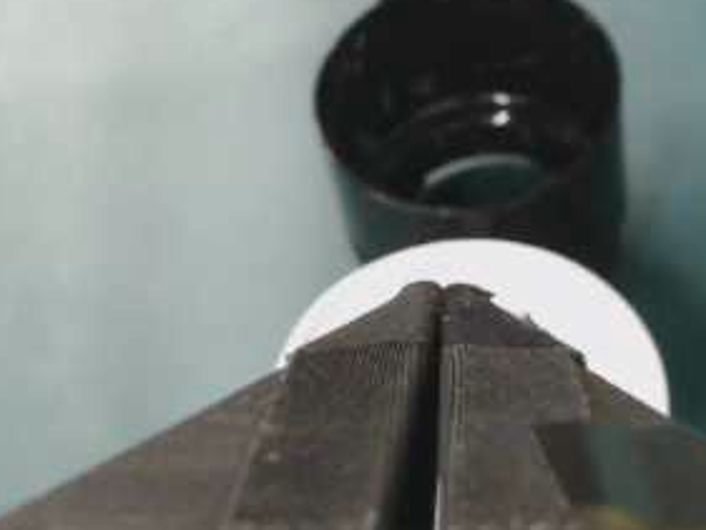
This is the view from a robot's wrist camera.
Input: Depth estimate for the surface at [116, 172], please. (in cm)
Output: approx. 45.4 cm
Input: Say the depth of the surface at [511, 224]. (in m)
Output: approx. 0.352 m
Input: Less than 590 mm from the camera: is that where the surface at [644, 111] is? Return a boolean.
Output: true
